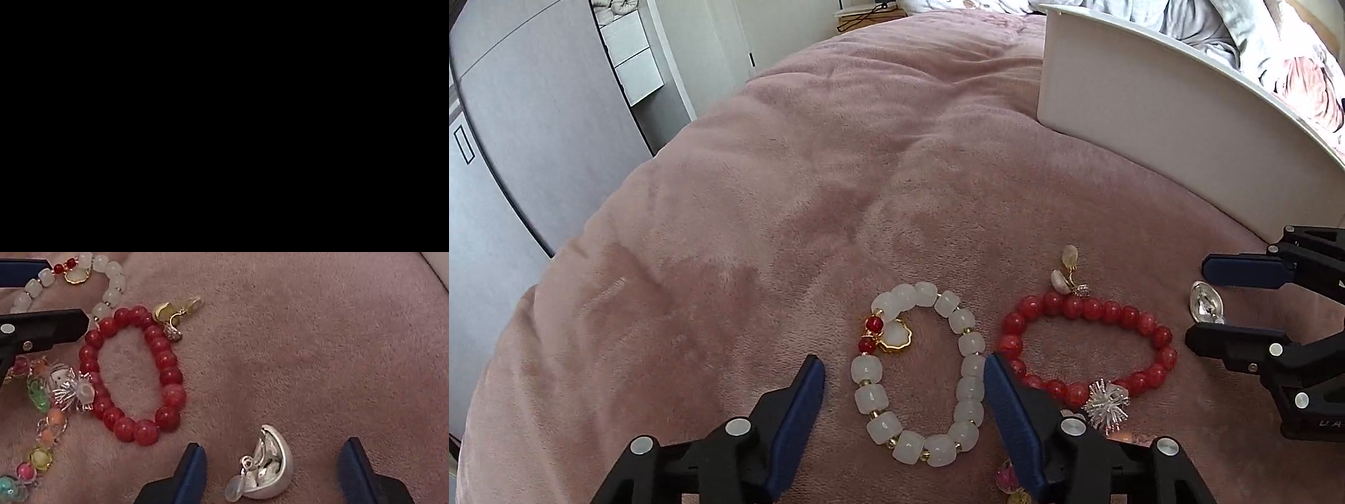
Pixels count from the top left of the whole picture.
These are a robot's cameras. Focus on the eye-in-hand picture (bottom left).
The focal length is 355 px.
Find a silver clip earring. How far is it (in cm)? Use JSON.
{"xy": [266, 474], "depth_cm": 11.5}
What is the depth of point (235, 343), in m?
0.152
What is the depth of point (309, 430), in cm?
12.7
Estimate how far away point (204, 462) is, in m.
0.112
